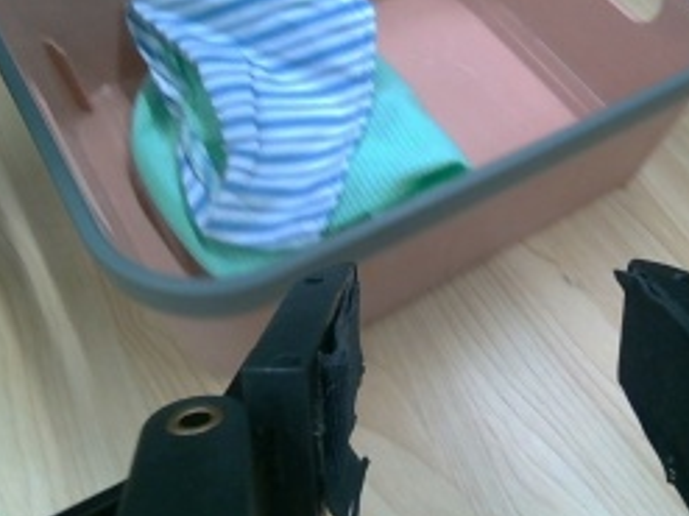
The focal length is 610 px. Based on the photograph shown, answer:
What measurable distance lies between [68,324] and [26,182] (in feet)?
0.252

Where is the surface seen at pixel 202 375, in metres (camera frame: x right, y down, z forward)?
(-0.054, 0.045, 0.244)

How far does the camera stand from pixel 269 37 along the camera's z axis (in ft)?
0.933

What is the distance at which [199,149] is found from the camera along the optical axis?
0.885ft

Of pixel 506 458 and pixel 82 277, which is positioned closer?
pixel 506 458

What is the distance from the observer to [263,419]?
2.82 inches

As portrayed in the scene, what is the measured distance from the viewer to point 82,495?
8.75 inches

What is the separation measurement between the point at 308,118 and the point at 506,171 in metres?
0.114

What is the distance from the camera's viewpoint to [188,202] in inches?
10.36

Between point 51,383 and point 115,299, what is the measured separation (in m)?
0.039

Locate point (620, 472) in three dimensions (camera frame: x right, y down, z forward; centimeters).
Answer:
(10.8, 8.4, 22.2)

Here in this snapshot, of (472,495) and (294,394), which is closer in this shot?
(294,394)

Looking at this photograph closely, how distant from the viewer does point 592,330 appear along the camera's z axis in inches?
10.00

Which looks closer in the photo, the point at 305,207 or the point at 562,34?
the point at 305,207

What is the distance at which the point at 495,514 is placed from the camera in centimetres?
21.5

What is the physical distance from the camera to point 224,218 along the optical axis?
0.828ft

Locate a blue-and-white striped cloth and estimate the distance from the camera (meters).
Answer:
(258,110), 0.269 meters

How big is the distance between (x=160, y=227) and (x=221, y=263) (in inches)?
1.58
